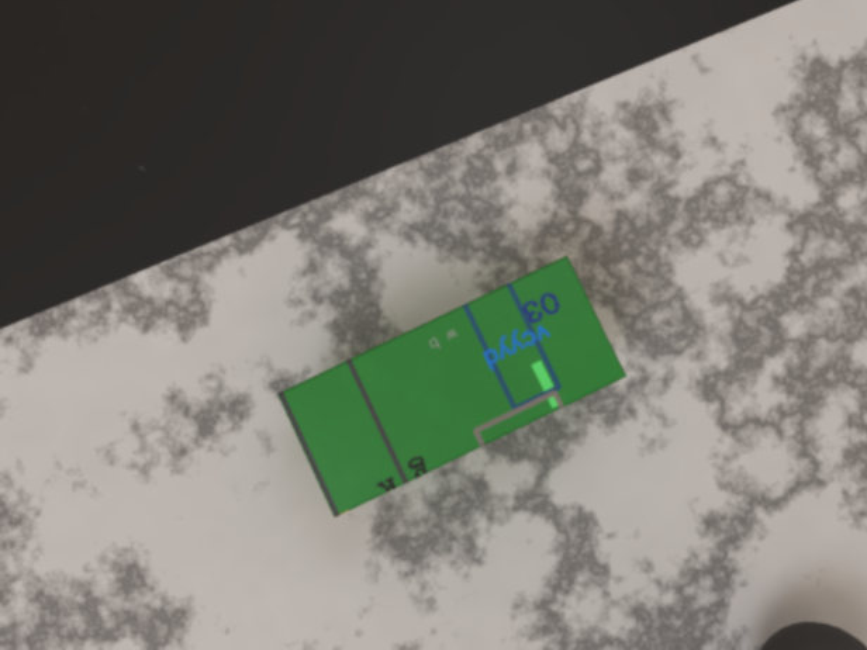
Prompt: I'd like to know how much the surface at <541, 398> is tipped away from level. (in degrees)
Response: 0

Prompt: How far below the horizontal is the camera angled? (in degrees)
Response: 87

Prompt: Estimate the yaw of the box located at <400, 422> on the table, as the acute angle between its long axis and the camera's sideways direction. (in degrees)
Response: 26

